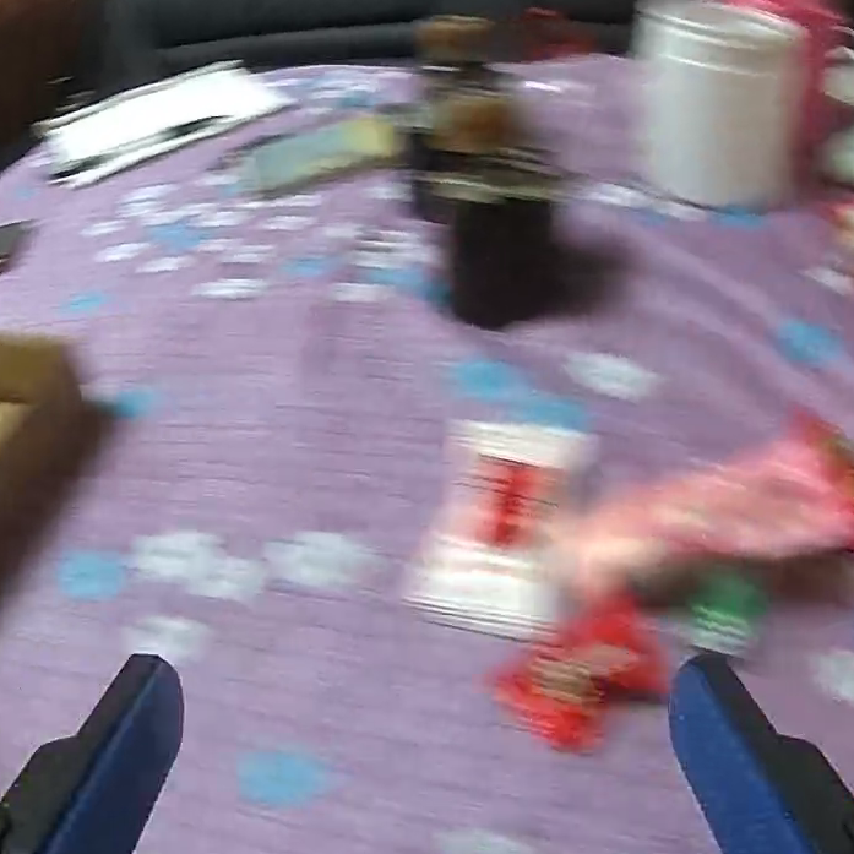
If the white canister and the pink packet at pixel <716, 512> were towed in a line straight toward the camera, would the pink packet at pixel <716, 512> be in front?
yes
Should someone behind the camera, looking the same way, grab the red packet at pixel <575, 672> with their right or left hand if they want to reach across their body?
left
If the white canister were exchanged with the red packet at pixel <575, 672>, would the white canister have to travel rightward in the camera's view?
no
If the photo is rotated 90 degrees clockwise, which ends up farther right: the white canister or the pink packet at pixel <716, 512>?
the white canister
A gripper starting at the camera moves straight at a fixed speed. Which of the red packet at pixel <575, 672> or the white canister takes less time to reach?
the red packet
When a scanner sweeps this picture from top to bottom, does it reach the white canister later than the pink packet at pixel <716, 512>?
no
